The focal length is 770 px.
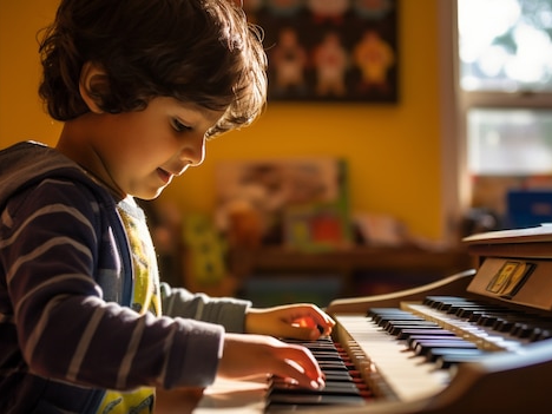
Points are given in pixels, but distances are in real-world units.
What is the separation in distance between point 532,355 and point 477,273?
0.84 metres

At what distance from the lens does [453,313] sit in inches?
48.5

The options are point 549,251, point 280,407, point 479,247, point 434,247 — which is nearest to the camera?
point 280,407

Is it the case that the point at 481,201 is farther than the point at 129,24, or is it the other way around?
the point at 481,201

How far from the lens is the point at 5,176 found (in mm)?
1072

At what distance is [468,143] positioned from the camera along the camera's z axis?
4327 millimetres

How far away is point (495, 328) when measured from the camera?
99 centimetres

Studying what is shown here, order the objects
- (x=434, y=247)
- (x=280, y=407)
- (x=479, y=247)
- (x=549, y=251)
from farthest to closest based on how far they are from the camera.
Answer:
(x=434, y=247) > (x=479, y=247) > (x=549, y=251) > (x=280, y=407)

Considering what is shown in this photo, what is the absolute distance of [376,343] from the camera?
3.51ft

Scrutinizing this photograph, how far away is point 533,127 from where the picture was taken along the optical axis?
437 centimetres

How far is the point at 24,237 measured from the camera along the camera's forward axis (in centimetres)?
91

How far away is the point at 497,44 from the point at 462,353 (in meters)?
3.79

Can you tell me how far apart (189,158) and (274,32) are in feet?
10.2

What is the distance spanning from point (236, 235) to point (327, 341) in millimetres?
2593

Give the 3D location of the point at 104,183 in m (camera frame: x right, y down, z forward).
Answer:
(-0.26, -0.04, 1.16)

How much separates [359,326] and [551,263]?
36 cm

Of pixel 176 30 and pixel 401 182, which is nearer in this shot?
pixel 176 30

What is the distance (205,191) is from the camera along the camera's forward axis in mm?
4145

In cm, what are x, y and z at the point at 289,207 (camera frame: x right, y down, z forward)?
(7, 0, 402)

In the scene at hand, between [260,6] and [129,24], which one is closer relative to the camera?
[129,24]

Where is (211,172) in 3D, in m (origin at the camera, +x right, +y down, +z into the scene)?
(-0.34, -0.18, 4.14)

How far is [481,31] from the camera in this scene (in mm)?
4349

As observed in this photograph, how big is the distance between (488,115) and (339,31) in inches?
39.1
